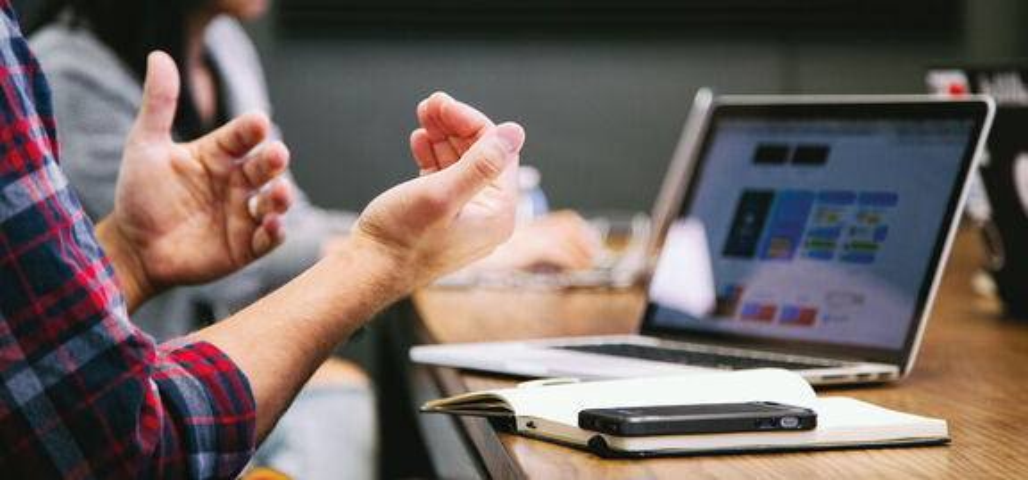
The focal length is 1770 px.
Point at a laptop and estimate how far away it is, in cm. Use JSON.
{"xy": [786, 243], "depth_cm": 117.2}
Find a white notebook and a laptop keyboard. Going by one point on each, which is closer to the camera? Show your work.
White notebook: pixel (696, 388), depth ~ 92.9 cm
Laptop keyboard: pixel (689, 357), depth ~ 112.3 cm
Comparison: 92.9 < 112.3
Closer: white notebook
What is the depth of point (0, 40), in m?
0.899
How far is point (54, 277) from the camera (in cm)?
87.2
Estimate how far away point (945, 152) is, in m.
1.114
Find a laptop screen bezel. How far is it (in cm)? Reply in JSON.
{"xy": [834, 111], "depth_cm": 119.0}
